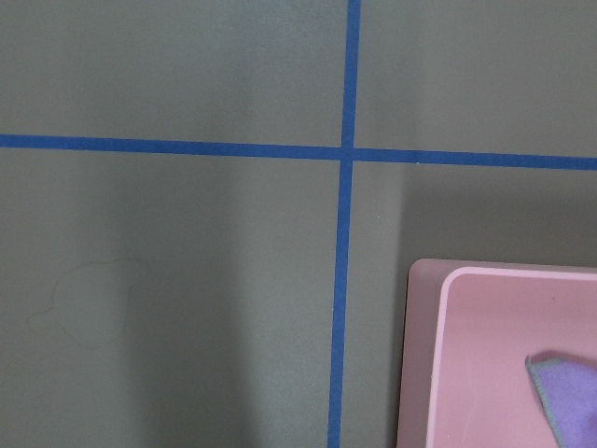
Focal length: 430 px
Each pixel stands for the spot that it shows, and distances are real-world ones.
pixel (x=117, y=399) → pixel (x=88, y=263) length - 113mm
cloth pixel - (x=568, y=392)
